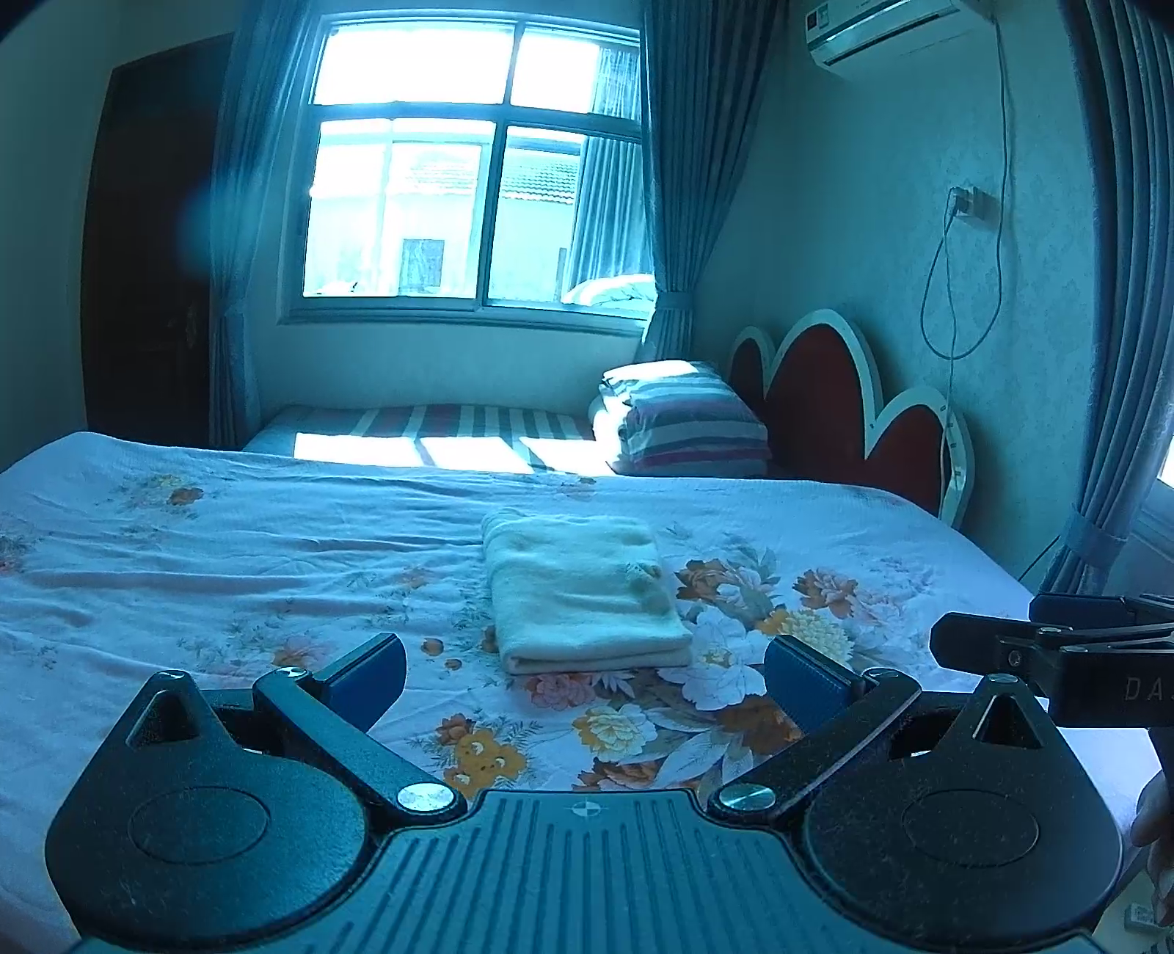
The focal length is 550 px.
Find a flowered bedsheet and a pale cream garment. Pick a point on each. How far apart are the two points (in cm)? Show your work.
Flowered bedsheet: pixel (220, 558), depth ≈ 55.4 cm
Pale cream garment: pixel (580, 591), depth ≈ 55.5 cm
Gap across the image ≈ 43.6 cm
Depth gap = 55.5 − 55.4 = 0.1 cm
Distance = √(gap across the image² + depth gap²) = √(43.6² + 0.1²) = 43.6 cm
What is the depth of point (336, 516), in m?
0.696
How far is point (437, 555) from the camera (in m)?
0.643
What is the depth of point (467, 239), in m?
2.184
